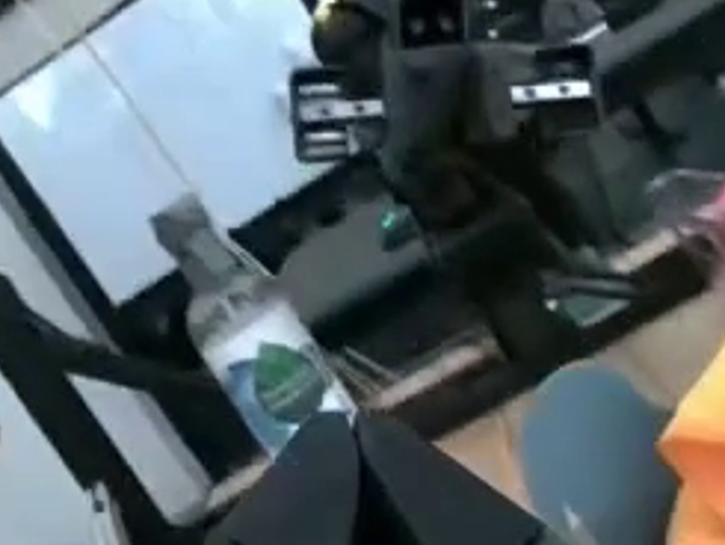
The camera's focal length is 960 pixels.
Query: The spot at pixel column 167, row 318 or the spot at pixel column 720, row 457, which one's closer? Reply in plain English.
Result: the spot at pixel column 720, row 457
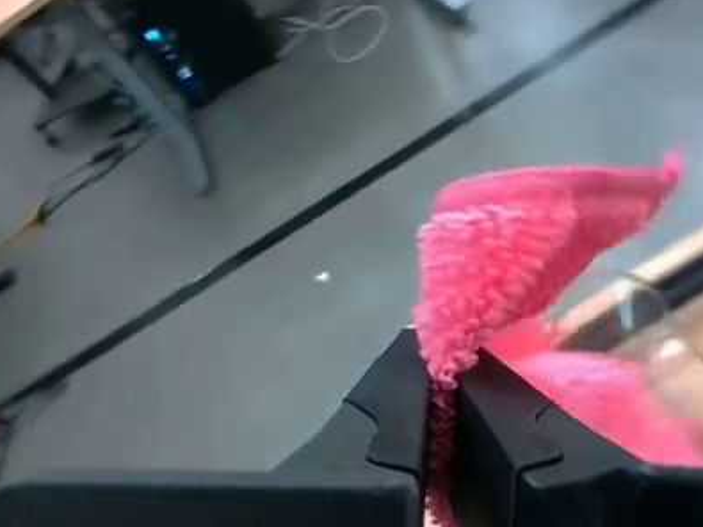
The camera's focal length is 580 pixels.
Query: The spot at pixel column 340, row 202 or the spot at pixel column 218, row 86, which one's closer? Reply in plain English.
Result: the spot at pixel column 340, row 202
